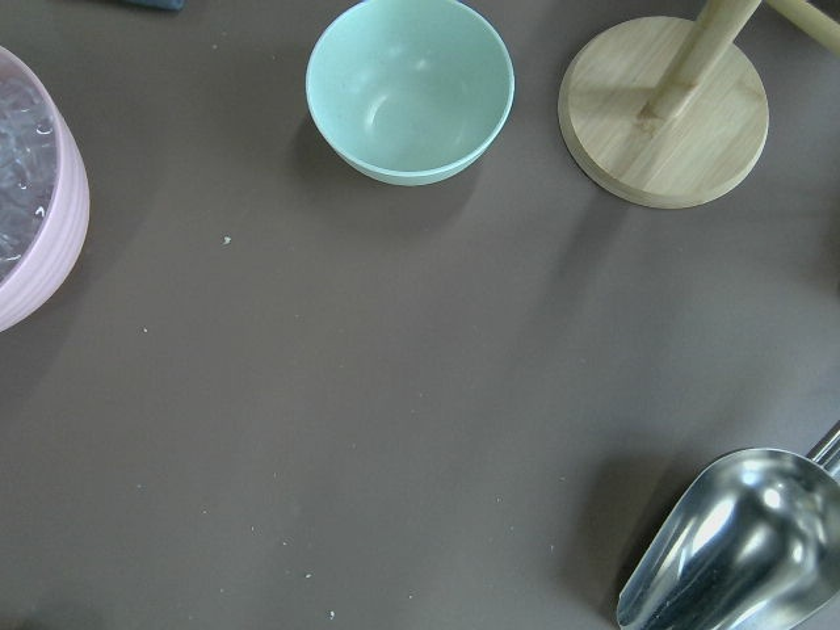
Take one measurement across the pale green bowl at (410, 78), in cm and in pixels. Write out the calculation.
Real size ≈ 13.2 cm
Edge pixels: (306, 92), (512, 92)
Size in the image = 512 − 306 = 206 px
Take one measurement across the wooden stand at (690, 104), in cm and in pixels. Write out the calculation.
Real size ≈ 14.8 cm
Edge pixels: (559, 115), (765, 98)
Size in the image = √((765 − 559)² + (115 − 98)²) = 207 px
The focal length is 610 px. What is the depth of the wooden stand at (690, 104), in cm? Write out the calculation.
Depth = focal length × real size / size in the image = 610 × 14.8 / 207 = 43.6 cm
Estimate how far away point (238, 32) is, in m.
0.465
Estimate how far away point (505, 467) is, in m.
0.390
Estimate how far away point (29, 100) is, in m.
0.361
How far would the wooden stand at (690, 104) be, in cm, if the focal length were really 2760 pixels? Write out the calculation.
Depth = focal length × real size / size in the image = 2760 × 14.8 / 207 = 197.3 cm
